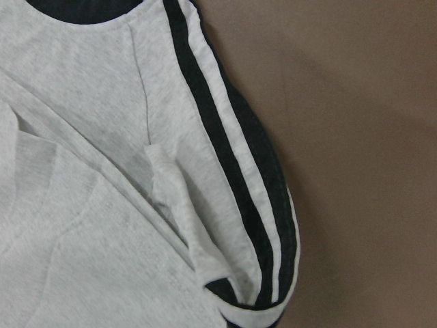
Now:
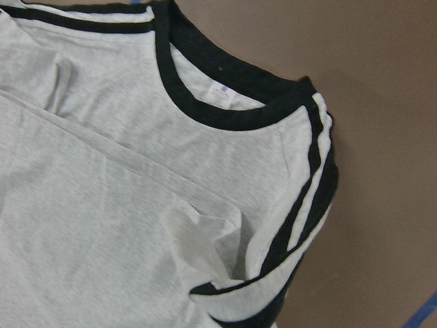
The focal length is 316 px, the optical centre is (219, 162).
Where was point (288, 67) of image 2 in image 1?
out of view
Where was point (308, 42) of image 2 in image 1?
out of view
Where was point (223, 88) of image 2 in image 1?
out of view
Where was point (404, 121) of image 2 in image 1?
out of view
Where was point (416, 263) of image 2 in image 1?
out of view
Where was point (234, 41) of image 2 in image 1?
out of view
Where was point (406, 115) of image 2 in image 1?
out of view
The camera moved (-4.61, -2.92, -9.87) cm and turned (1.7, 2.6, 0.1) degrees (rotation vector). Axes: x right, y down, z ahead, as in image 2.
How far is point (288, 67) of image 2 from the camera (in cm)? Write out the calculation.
In image 1: out of view, so can't triangulate
Estimated depth ~ 29.3 cm
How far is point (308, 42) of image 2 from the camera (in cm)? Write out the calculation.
In image 1: out of view, so can't triangulate
Estimated depth ~ 28.9 cm
